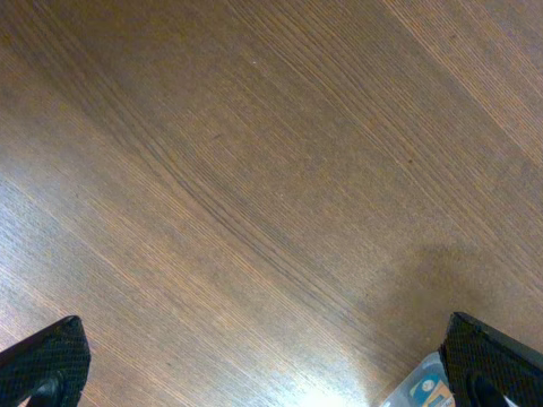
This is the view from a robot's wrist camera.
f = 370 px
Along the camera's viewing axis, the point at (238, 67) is 36.1 cm out.
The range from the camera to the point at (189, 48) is 35.7 cm.
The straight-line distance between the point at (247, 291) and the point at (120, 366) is 15.9 cm.
